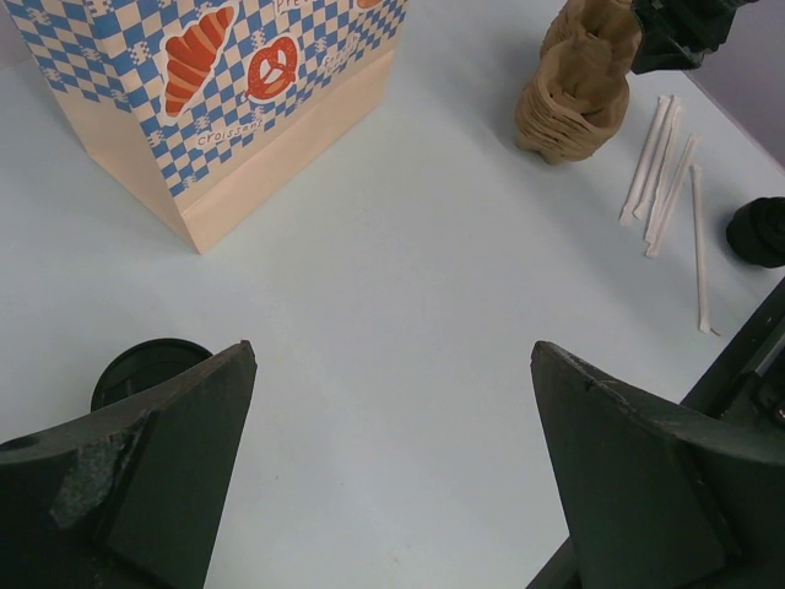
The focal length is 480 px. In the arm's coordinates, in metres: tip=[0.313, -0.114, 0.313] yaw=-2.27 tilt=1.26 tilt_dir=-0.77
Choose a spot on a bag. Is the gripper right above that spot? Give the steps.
Bag: at (222, 100)
Where the gripper would land: (326, 438)
Error right in the image ≈ -0.093 m
Error up in the image ≈ 0.210 m
Image right, in the arm's axes = (cos(yaw), sin(yaw)) = (cos(-2.27), sin(-2.27)) = (-0.644, -0.765)
Image up, in the arm's axes = (-sin(yaw), cos(yaw)) = (0.765, -0.644)
Move = error right * image right + error up * image up = -0.093 * (-0.644, -0.765) + 0.210 * (0.765, -0.644) = (0.221, -0.064) m
Target = tip + move = (0.313, -0.114) + (0.221, -0.064) = (0.534, -0.178) m
Distance to move = sqrt(0.221^2 + (-0.064)^2) = 0.230 m
Lined up (within 0.02 m)? 0.230 >= 0.02, so no
